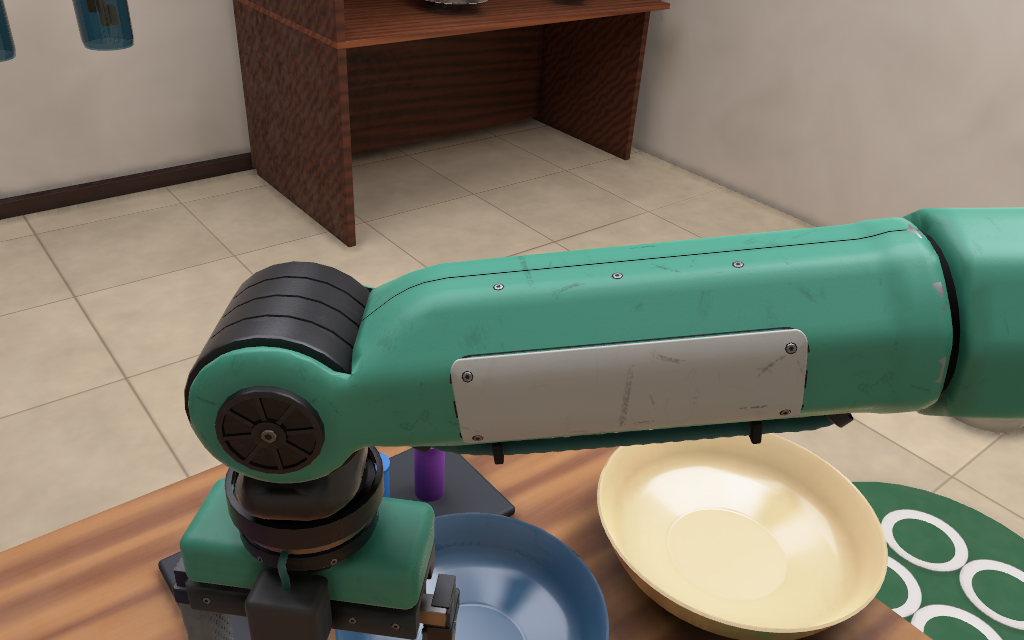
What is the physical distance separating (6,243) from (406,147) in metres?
1.64

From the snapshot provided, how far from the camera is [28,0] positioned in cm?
265.2

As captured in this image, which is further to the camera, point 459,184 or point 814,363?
point 459,184

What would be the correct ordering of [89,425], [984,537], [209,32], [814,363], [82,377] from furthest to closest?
1. [209,32]
2. [82,377]
3. [89,425]
4. [984,537]
5. [814,363]

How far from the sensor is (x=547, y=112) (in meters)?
4.03

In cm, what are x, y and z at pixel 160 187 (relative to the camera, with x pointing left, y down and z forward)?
(137.4, -51.8, 316.1)

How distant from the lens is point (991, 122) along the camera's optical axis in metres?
2.59

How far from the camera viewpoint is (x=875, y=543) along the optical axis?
64.4 centimetres

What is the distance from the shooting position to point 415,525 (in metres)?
0.38

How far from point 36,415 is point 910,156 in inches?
110.82

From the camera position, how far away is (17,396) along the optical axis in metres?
2.05

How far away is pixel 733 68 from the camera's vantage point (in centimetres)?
328.9

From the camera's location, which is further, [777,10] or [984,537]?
[777,10]

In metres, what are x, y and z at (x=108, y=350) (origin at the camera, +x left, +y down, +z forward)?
(1.116, 0.084, 2.238)

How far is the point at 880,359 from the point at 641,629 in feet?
1.32

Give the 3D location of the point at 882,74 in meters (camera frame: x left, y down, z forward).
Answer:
(-1.292, -0.856, 2.820)

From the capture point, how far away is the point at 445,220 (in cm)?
306.0

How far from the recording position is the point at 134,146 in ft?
10.07

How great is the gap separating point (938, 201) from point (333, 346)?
9.719 ft

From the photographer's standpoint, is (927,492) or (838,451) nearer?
(927,492)

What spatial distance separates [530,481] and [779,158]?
2821 mm

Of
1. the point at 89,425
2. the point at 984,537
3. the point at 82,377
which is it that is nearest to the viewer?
the point at 984,537

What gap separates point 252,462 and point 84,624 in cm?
39.9
